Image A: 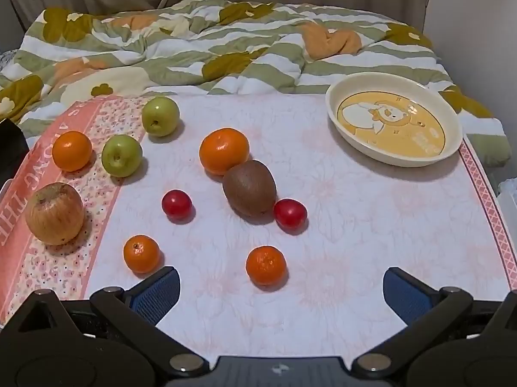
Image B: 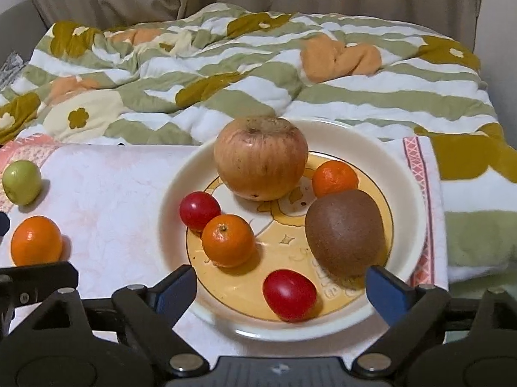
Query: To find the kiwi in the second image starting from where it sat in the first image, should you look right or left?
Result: right
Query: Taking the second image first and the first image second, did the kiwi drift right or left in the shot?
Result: left
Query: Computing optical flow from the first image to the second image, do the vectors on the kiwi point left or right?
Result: right
